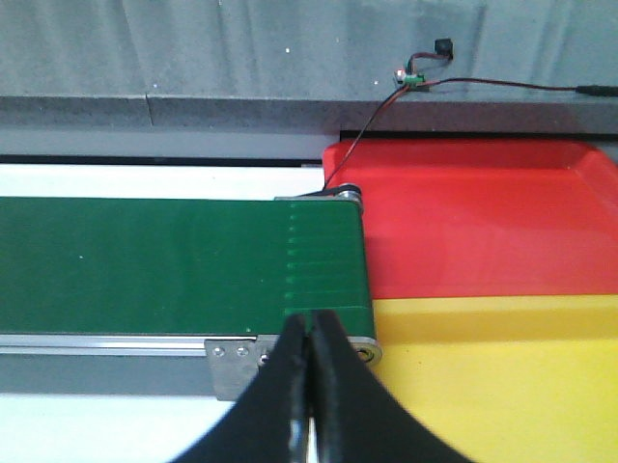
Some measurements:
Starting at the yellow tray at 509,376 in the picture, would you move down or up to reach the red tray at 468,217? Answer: Up.
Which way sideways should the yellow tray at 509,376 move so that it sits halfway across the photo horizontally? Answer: Left.
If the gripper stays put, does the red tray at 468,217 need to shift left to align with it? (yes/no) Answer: Yes.
